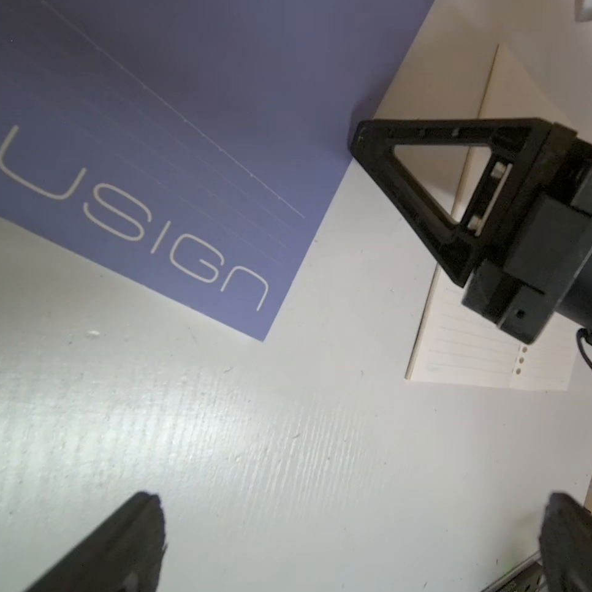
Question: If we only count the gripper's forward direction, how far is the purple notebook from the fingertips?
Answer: 8.3cm

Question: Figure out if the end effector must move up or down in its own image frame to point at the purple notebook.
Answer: up

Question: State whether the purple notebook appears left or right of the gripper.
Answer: left

